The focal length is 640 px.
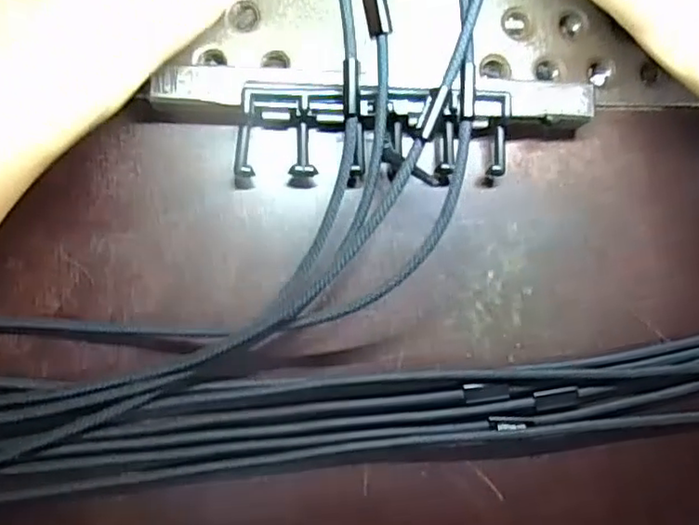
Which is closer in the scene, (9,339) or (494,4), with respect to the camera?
(9,339)

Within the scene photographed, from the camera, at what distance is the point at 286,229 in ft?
0.873

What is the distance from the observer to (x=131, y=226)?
0.259 meters

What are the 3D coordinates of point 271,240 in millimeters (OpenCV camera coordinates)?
(-32, -9, 266)

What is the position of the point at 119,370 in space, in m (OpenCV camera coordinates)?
(-0.091, 0.043, 0.254)

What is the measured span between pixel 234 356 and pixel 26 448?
8.5 cm

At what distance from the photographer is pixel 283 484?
26.0 centimetres

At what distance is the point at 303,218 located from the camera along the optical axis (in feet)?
0.877

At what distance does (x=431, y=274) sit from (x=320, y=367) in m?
0.061

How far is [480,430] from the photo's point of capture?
10.42 inches

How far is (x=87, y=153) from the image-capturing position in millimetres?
258

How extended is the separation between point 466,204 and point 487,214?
0.034 ft

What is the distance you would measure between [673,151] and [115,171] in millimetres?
239

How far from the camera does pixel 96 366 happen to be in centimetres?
25.4

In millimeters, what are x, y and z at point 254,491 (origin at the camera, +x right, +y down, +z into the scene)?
(-38, 92, 258)

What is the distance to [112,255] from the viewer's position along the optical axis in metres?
0.257

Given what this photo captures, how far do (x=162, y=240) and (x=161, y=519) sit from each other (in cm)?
11.2

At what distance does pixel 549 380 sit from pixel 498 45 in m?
0.147

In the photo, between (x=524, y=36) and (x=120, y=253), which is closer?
(x=120, y=253)

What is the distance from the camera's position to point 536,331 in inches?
10.78
